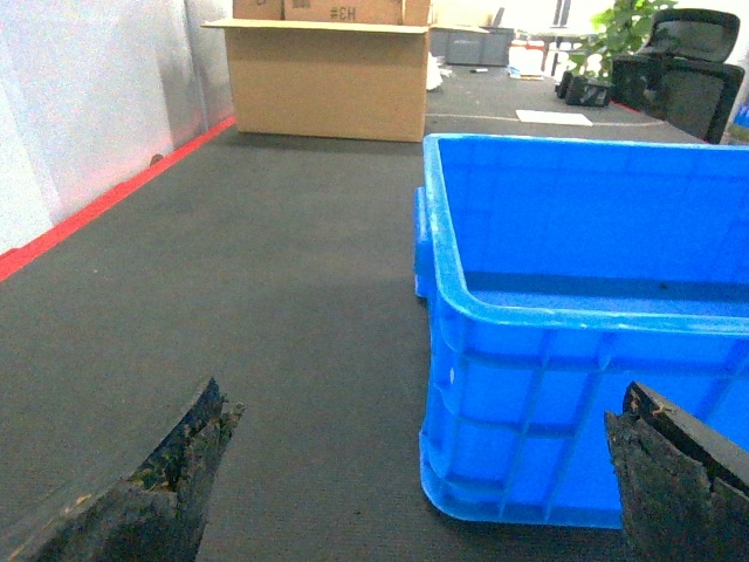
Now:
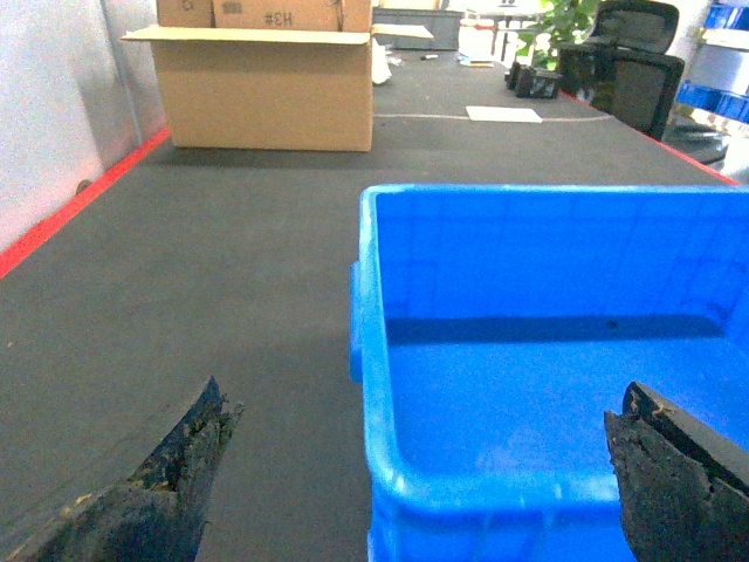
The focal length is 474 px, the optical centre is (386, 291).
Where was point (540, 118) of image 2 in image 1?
[590, 122]
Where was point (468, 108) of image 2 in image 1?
[518, 111]
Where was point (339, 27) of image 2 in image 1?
[400, 21]
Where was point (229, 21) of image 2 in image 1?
[298, 15]
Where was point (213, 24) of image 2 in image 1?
[282, 17]
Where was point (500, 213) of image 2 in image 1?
[555, 164]
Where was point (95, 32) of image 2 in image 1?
[177, 26]
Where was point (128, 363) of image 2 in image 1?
[197, 292]
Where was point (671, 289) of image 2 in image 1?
[724, 254]
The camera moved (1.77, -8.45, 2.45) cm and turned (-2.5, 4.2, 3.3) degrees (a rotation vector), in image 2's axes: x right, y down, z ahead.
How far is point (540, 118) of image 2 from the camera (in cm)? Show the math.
Same point in image 1: (590, 122)
Lens distortion: small
Without the rotation = (590, 122) rotated by (2.5, -4.2, -3.3) degrees = (543, 93)
Disparity in y = 93 - 118 = -25 px
Pixels from centre = 93 - 291 = -198 px
Depth = (focal length * move down - pixels from centre * move ahead) / disparity = (474 * (-8.45) - (-198) * 2.45) / (-25) = (-4005.3 - (-485.1)) / (-25) = -3520.2 / (-25) = 140.8 cm
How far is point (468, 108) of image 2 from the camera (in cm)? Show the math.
Same point in image 1: (518, 111)
Lens distortion: small
Without the rotation = (518, 111) rotated by (2.5, -4.2, -3.3) degrees = (472, 84)
Disparity in y = 84 - 108 = -24 px
Pixels from centre = 84 - 291 = -207 px
Depth = (focal length * move down - pixels from centre * move ahead) / disparity = (474 * (-8.45) - (-207) * 2.45) / (-24) = (-4005.3 - (-507.15)) / (-24) = -3498.15 / (-24) = 145.8 cm
